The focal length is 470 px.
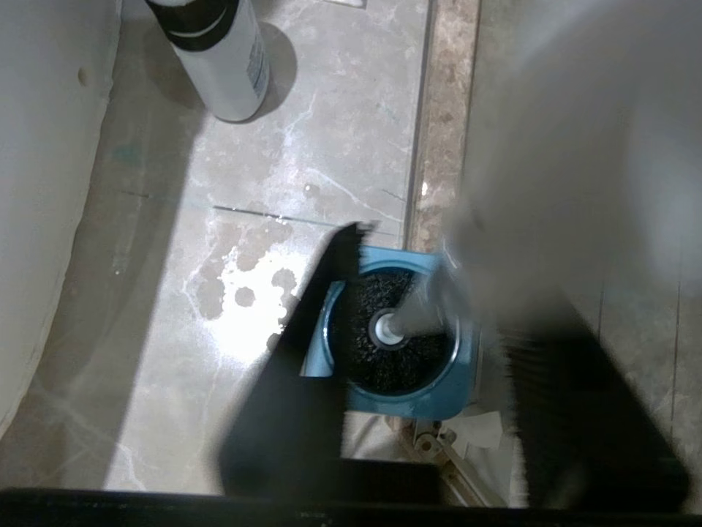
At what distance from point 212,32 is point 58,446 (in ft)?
1.225

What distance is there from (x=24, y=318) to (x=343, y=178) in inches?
11.79

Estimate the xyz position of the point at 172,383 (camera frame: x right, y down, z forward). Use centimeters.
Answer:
(-16.2, 10.9, 44.2)

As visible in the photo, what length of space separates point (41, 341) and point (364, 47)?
16.24 inches

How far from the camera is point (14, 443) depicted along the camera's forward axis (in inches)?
17.01

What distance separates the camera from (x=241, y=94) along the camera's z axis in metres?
0.424

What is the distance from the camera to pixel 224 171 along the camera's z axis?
1.529 feet

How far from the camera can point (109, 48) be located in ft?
1.527

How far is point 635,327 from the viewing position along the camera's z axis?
0.449 m

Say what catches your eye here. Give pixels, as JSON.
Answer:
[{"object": "toilet brush", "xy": [401, 319]}]

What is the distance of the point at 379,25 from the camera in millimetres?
494

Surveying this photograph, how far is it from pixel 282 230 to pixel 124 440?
0.773 ft

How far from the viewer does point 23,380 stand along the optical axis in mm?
426

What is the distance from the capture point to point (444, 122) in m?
0.443

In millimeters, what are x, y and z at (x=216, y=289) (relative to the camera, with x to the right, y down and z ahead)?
(-125, 24, 453)
